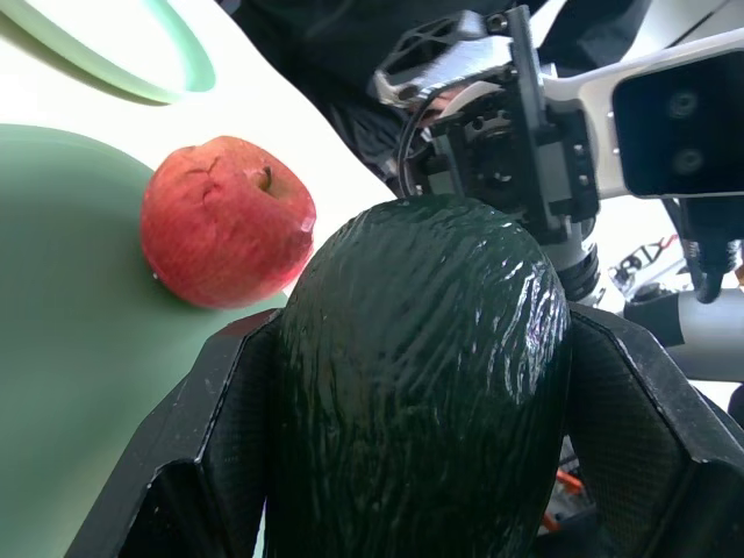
> So the gripper opens to 4.4 cm. Is the pinkish-red apple narrow enough for it? (yes/no)
No.
> To get to the dark green avocado, must the pinkish-red apple move right or left in the picture?
right
> To drag the dark green avocado across to the pinkish-red apple, does it go up or down in the image?
up
> Toward the dark green avocado: does the pinkish-red apple go closer to the camera or farther from the camera?
closer
